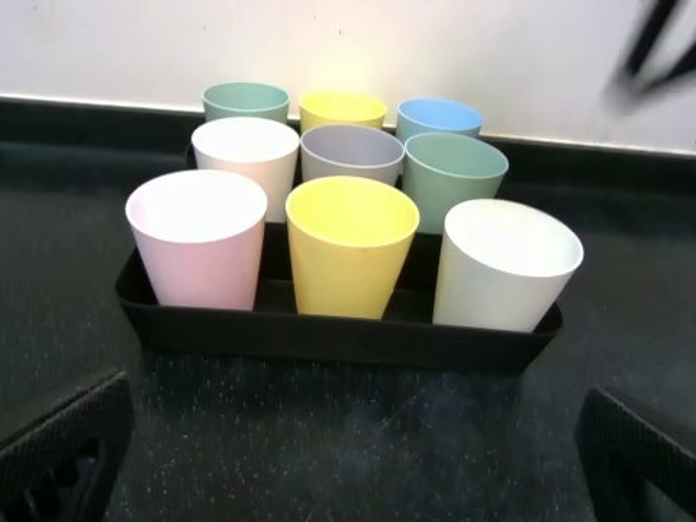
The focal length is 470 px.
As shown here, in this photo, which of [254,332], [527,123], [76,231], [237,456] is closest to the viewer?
[237,456]

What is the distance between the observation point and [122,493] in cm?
21.5

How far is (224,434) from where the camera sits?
24.6 cm

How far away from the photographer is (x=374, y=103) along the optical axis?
1.471ft

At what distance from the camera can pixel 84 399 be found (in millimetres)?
79

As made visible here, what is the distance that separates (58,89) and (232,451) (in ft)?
1.379

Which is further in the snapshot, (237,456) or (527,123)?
(527,123)

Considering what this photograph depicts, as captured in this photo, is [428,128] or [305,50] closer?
[428,128]

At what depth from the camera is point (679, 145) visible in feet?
1.700

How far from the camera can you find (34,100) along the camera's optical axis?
1.497 feet

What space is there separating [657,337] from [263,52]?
41.3cm

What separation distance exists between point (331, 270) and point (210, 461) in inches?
4.54

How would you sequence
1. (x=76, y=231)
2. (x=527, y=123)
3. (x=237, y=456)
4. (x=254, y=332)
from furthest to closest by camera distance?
1. (x=527, y=123)
2. (x=76, y=231)
3. (x=254, y=332)
4. (x=237, y=456)

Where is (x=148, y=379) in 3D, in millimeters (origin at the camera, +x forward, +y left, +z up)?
(269, 116, -69)

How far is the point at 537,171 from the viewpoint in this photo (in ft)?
1.696

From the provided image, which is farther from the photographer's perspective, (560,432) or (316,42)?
(316,42)

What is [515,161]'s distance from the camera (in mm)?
511

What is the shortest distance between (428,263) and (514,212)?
2.94 inches

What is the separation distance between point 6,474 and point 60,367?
24.1cm

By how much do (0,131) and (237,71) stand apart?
0.253 meters

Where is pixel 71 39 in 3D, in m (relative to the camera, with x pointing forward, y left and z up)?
(0.434, 0.263, 0.210)

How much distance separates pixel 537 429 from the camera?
0.890ft

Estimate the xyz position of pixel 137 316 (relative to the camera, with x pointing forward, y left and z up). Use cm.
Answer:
(26.0, 11.9, -3.1)
